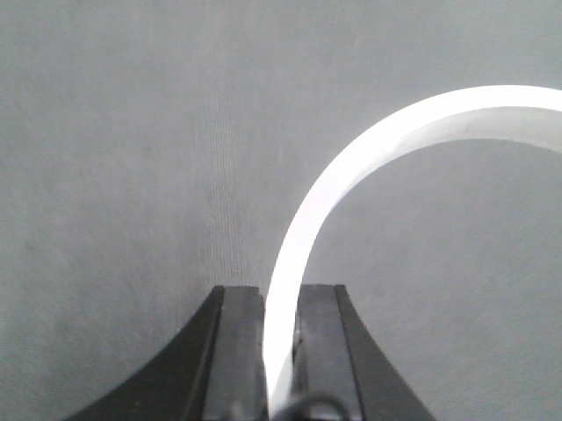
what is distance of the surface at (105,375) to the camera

11.2 inches.

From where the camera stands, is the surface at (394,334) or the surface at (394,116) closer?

The surface at (394,116).

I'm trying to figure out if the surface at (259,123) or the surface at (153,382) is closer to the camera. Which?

The surface at (153,382).

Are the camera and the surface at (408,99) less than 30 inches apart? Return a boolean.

True

